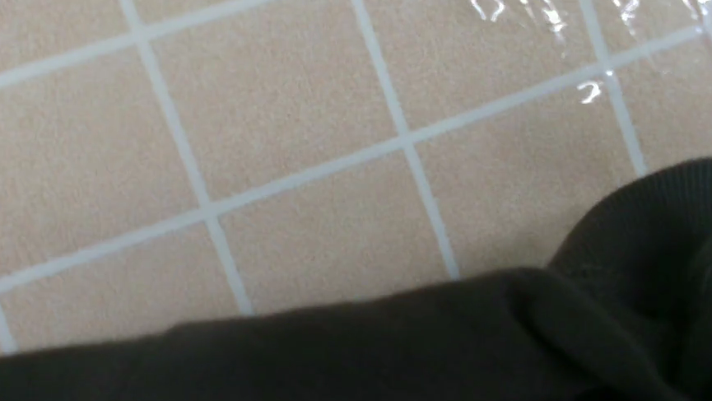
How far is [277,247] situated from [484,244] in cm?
4.5

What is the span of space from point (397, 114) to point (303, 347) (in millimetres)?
55

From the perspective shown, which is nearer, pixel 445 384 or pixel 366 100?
pixel 445 384

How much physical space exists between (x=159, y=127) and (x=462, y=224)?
6.6cm

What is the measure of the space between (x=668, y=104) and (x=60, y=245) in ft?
0.435

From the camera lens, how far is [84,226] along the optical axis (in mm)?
149

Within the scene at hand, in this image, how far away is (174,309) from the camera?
0.499ft

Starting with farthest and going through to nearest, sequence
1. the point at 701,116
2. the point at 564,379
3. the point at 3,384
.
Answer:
the point at 701,116
the point at 3,384
the point at 564,379

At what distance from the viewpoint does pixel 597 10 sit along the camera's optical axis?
165 millimetres

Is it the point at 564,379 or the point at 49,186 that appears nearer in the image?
the point at 564,379

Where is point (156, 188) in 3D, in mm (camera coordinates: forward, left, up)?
(151, 40, 2)

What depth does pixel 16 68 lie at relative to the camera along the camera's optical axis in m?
0.146

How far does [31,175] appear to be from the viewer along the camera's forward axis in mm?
147

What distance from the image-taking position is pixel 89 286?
14.9 cm

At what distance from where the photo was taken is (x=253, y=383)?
130 mm

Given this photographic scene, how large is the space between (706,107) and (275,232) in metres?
0.101

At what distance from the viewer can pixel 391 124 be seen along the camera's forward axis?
158 mm

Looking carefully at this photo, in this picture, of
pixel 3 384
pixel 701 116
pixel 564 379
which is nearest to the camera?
pixel 564 379

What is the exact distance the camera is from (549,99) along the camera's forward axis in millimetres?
163

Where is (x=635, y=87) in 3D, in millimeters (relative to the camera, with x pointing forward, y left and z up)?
(166, -62, 25)

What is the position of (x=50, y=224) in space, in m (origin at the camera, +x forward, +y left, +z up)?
(0.148, 0.060, -0.005)

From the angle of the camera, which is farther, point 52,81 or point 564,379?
point 52,81

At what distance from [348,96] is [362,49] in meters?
0.010
